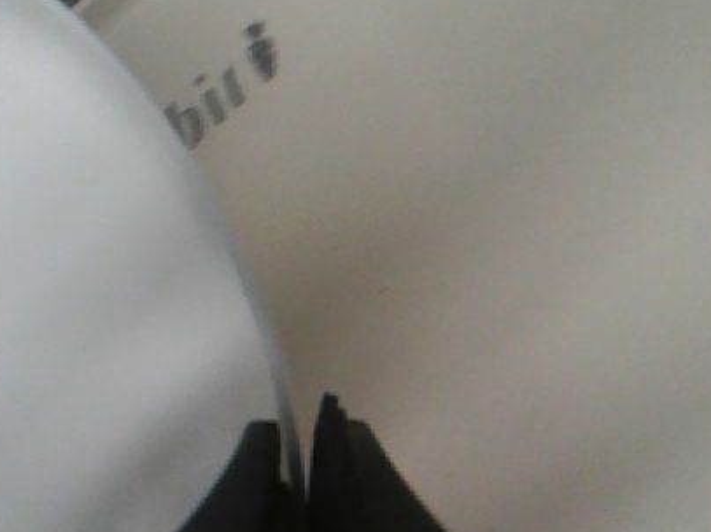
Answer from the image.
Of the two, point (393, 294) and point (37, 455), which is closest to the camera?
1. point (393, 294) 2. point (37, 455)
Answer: 2
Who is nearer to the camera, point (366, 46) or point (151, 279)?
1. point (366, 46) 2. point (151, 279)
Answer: 2
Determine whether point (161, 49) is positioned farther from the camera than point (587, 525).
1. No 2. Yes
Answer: 2
